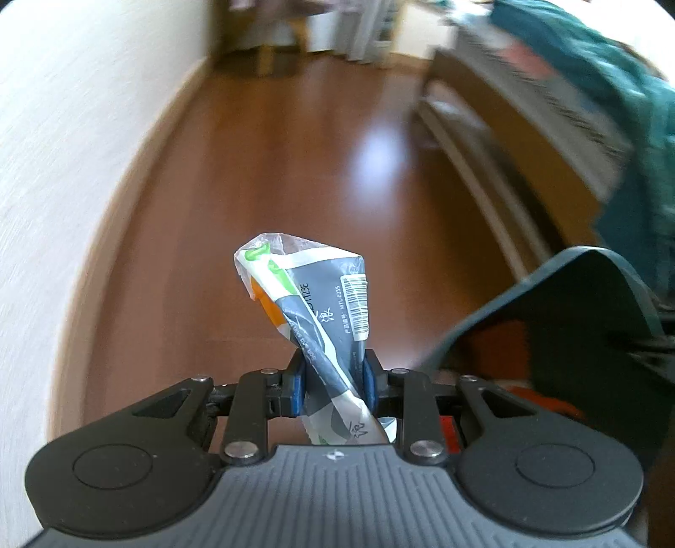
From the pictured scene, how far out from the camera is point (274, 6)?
816 millimetres

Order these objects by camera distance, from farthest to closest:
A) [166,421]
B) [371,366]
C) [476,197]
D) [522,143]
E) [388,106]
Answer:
[388,106], [476,197], [522,143], [371,366], [166,421]

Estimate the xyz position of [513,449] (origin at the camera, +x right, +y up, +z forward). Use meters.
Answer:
(0.036, -0.038, 0.053)

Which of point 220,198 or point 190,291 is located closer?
point 190,291

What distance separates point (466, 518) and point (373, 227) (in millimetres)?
572

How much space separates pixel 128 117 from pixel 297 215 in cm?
52.4

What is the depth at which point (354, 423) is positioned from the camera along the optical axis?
10.9 centimetres

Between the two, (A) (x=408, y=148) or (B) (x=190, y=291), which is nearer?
(B) (x=190, y=291)

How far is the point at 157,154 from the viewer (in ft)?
2.182

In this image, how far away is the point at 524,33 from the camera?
440 mm

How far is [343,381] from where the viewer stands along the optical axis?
0.369ft

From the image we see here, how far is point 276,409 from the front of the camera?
94mm

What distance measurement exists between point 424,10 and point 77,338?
1.836m

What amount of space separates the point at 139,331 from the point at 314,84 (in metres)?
1.015

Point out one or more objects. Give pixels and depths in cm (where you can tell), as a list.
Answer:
- floor (295,177): 65.5 cm
- bin (591,295)

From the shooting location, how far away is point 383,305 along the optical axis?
495 mm

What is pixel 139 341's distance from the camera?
1.293 ft

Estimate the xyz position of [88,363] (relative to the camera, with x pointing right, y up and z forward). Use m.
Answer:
(-0.391, -0.138, 0.353)
